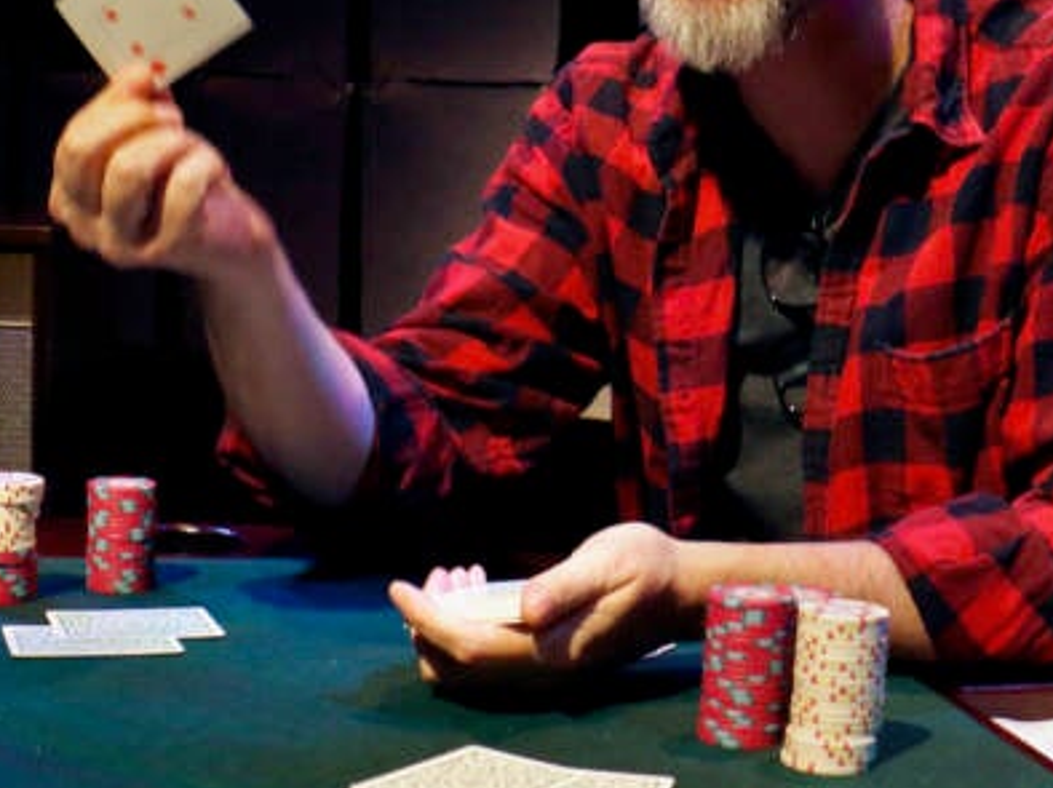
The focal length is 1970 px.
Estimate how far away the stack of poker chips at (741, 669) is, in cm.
139.5
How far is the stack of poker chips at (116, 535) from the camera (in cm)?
182.3
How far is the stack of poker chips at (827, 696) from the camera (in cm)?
134.8
